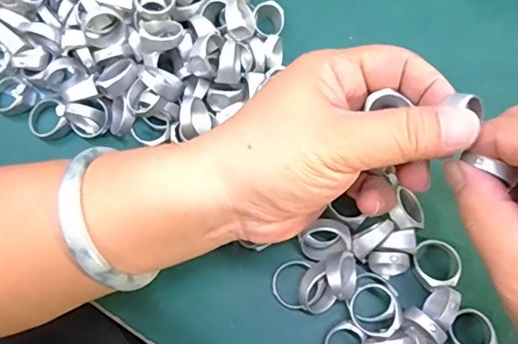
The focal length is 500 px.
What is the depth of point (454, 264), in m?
0.262
